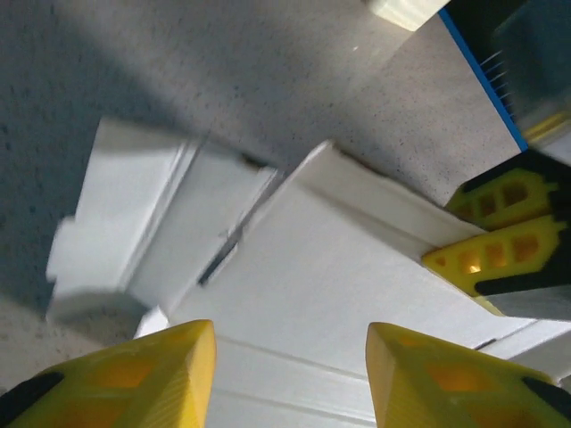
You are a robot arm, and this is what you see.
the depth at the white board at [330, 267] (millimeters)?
171mm
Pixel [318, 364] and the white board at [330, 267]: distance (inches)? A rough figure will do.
4in
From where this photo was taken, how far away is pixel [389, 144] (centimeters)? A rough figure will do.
39cm
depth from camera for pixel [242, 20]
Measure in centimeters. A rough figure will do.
34cm
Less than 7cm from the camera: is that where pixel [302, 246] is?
nope
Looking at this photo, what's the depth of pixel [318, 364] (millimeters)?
234mm
